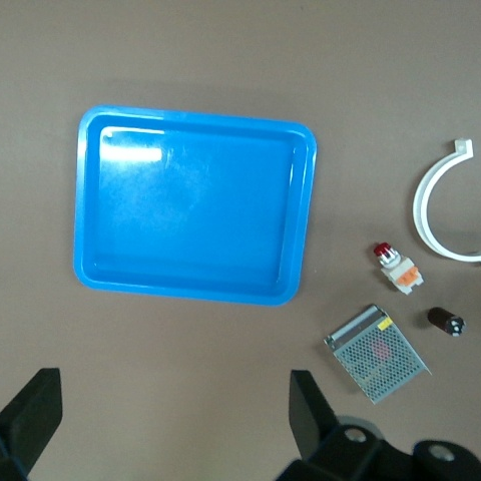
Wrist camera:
**How much space is there between your fingertips and the blue tray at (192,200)? No need to be exact.**
44 cm

